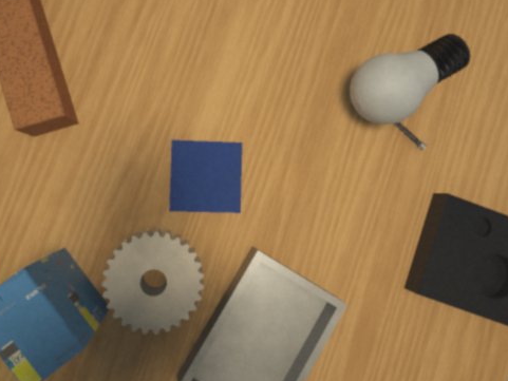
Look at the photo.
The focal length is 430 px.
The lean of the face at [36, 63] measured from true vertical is 90 deg.
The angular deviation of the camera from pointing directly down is 9 deg.
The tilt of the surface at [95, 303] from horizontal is 90 deg.
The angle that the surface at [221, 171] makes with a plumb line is 90 deg.
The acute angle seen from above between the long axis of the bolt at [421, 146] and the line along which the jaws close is 40 deg.
